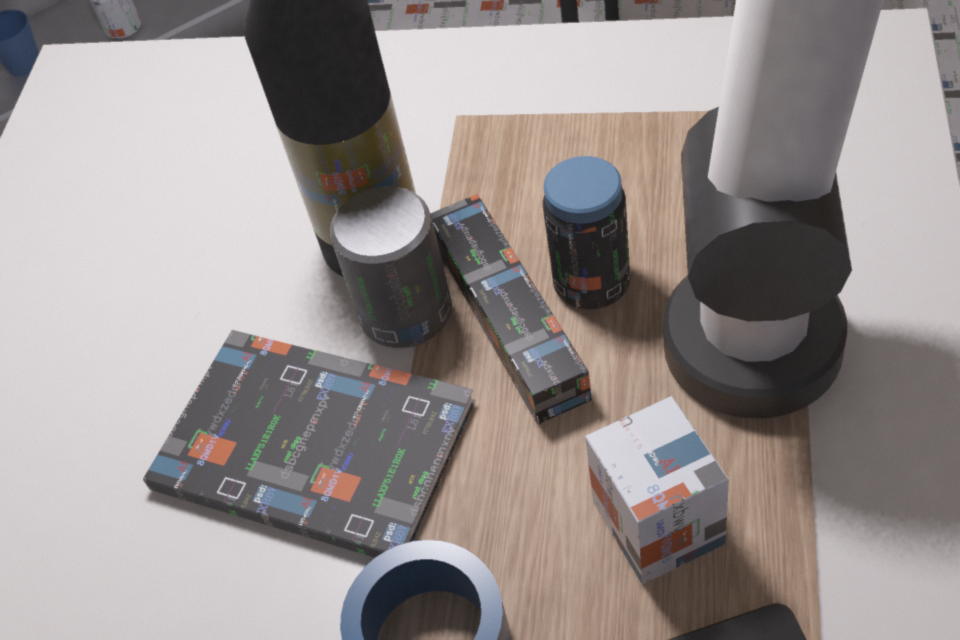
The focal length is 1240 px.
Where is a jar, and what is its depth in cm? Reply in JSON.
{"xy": [587, 232], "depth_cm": 87.5}
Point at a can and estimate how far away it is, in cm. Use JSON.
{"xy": [392, 266], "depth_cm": 87.3}
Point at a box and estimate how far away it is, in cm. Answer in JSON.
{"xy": [658, 489], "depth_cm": 75.2}
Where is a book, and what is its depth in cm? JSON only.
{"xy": [313, 443], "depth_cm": 89.3}
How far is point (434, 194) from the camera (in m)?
1.052
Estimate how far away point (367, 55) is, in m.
0.848
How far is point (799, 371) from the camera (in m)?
0.852
